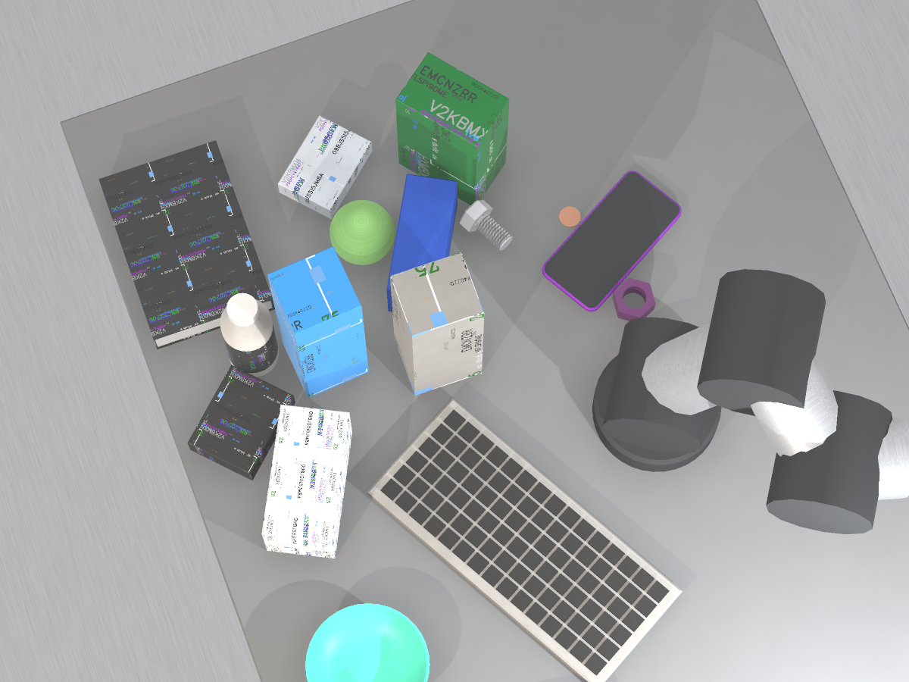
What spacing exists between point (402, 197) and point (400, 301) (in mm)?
199

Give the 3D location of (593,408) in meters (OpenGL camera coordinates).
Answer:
(0.140, -0.067, -2.405)

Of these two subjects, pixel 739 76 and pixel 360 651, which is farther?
pixel 739 76

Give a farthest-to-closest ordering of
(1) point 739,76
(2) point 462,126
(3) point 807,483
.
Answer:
(1) point 739,76, (2) point 462,126, (3) point 807,483

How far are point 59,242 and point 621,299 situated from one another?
1074mm

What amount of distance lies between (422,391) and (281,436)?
166 mm

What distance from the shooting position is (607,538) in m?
2.368

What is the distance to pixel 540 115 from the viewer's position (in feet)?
8.286

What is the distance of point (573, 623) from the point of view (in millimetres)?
2342

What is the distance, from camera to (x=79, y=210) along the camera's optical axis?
128.30 inches

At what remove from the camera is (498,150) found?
8.005ft

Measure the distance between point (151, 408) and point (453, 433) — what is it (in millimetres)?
867

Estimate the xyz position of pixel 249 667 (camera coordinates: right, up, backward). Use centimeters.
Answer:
(-26.3, -41.9, -306.7)

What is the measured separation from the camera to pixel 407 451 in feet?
7.869

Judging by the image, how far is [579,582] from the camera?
2.355 m

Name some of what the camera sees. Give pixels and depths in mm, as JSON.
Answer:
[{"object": "phone", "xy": [611, 241], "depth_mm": 2474}, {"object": "box", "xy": [240, 423], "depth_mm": 2393}]

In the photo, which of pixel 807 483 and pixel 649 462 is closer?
pixel 807 483

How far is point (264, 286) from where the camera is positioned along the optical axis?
2433 millimetres
